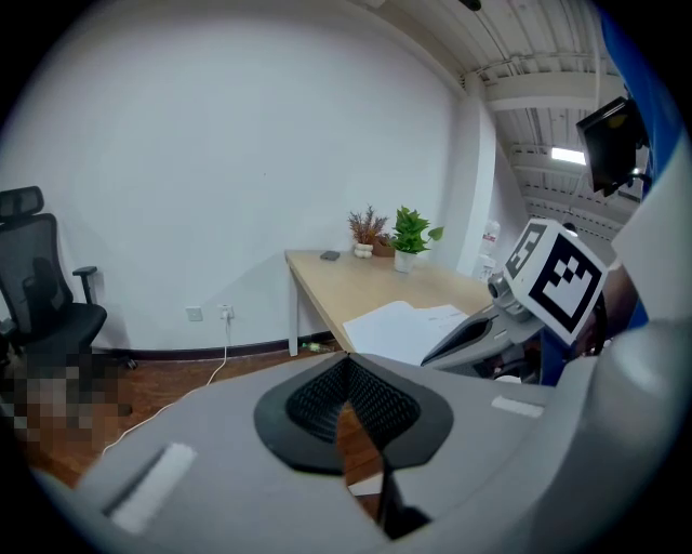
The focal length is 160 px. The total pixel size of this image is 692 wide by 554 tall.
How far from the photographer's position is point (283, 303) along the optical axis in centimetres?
98.9

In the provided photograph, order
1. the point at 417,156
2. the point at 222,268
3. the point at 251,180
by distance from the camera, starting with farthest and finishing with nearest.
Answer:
the point at 417,156 > the point at 222,268 > the point at 251,180

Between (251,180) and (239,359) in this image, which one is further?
(239,359)

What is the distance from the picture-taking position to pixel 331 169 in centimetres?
83.7

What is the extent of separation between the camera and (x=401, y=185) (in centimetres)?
109.3

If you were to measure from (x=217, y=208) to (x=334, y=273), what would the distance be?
2.189ft

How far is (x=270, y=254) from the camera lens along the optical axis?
0.857 meters

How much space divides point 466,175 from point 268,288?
6.538 feet

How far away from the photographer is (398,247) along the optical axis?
2.424 feet

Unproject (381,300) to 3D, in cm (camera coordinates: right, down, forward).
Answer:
(10.3, 7.2, 44.8)

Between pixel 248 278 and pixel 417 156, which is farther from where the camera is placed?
pixel 417 156

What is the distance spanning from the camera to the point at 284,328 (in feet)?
3.449

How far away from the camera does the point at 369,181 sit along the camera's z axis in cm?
96.8

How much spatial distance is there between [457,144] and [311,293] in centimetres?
206.1

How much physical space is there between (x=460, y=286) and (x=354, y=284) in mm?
524

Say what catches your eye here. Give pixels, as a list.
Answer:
- book (407, 324)

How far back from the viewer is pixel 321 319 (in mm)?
1150

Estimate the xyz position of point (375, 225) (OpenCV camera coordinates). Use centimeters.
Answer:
(16.8, -26.6, 85.2)
